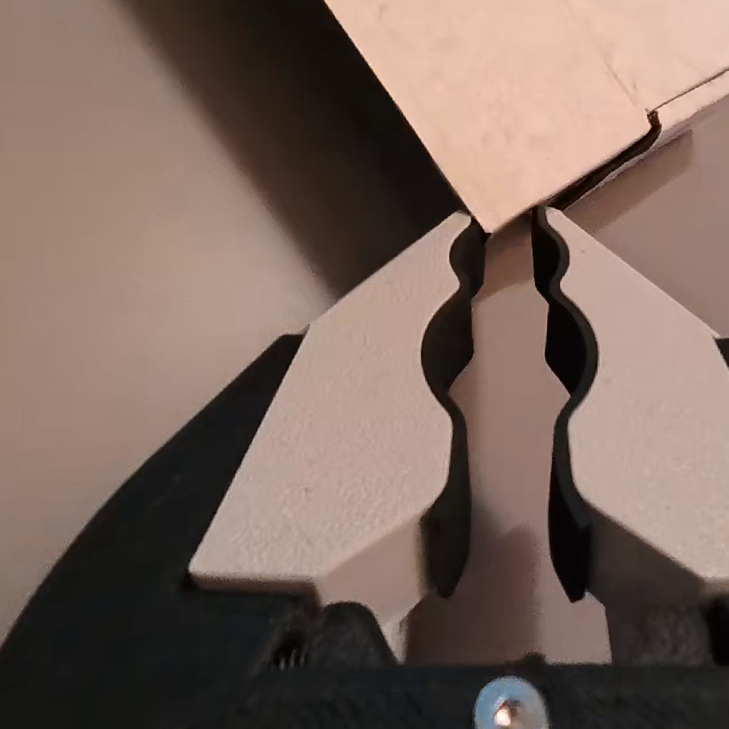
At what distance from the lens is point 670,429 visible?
7.4 centimetres

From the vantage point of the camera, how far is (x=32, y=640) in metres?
0.071

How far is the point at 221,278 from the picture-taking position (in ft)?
0.490

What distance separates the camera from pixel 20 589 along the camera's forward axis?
12.7 centimetres

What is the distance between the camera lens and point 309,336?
0.098 metres

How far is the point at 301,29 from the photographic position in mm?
172

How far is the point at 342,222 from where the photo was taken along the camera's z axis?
0.162 metres

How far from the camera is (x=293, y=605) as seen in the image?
0.069 metres

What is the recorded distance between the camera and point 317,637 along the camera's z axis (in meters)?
0.065
